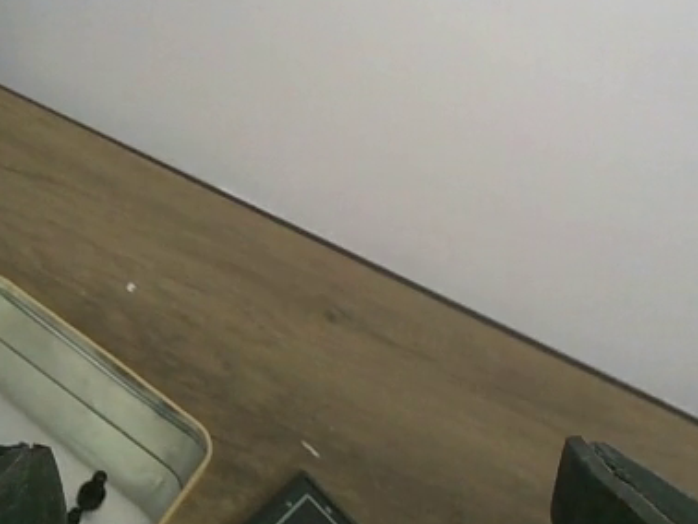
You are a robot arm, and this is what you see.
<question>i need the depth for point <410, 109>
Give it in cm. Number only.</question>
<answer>65.0</answer>
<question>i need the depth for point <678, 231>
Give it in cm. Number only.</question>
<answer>70.0</answer>
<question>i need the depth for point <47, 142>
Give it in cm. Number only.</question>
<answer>62.0</answer>
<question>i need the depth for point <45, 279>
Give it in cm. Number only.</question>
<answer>51.4</answer>
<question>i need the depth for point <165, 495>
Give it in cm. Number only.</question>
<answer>43.6</answer>
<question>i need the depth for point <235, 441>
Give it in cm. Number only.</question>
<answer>49.5</answer>
